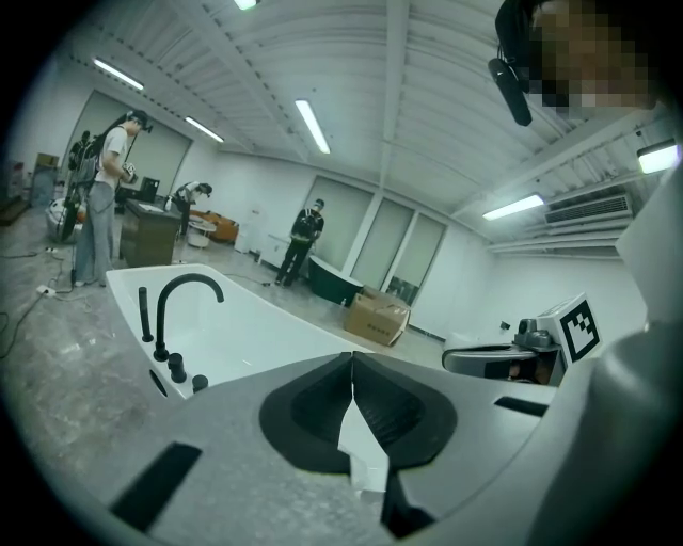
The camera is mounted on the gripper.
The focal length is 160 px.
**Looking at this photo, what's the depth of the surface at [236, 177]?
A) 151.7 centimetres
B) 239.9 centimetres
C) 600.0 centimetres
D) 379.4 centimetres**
D)

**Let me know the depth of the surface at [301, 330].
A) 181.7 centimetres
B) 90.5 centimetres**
B)

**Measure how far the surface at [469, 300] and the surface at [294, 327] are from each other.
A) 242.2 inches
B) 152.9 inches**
B)

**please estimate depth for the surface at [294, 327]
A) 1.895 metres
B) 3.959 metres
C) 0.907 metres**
C)

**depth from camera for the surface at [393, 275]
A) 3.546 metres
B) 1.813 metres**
A)

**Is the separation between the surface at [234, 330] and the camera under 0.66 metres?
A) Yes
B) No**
B)

